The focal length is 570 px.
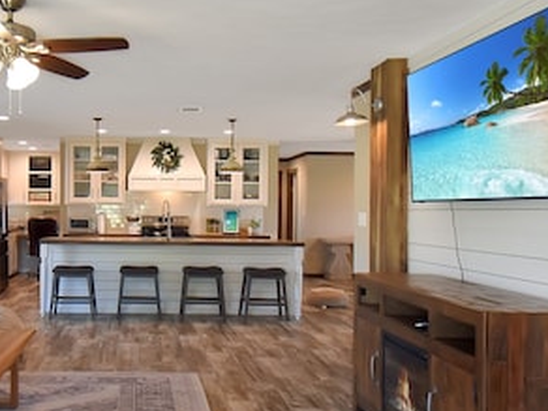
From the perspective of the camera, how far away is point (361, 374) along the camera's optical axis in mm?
3687

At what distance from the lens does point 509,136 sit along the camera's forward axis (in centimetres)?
305

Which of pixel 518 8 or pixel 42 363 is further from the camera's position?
pixel 42 363

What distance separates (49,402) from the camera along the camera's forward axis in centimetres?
346

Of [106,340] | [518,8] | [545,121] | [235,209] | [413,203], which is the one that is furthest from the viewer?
[235,209]

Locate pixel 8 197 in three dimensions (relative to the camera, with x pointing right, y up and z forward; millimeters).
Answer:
(-5023, 161, 9976)

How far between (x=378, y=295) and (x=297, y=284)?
3428 millimetres

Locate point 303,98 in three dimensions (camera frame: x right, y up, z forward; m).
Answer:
(0.24, 1.07, 6.00)

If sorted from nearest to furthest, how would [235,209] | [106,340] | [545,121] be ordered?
[545,121] < [106,340] < [235,209]

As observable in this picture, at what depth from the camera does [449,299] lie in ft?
9.14

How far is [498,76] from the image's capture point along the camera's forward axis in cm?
310

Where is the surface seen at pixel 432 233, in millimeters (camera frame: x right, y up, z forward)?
(979, -194, 3998)

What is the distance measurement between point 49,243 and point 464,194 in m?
4.77

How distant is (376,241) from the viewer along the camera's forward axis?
4493 millimetres

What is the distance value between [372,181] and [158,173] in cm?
484

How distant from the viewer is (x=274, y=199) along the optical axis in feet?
30.8

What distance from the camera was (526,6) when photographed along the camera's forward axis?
334cm

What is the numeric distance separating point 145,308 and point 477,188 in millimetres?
4565

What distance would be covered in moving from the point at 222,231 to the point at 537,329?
6989 millimetres

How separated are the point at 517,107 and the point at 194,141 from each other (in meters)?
6.59

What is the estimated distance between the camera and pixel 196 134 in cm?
838
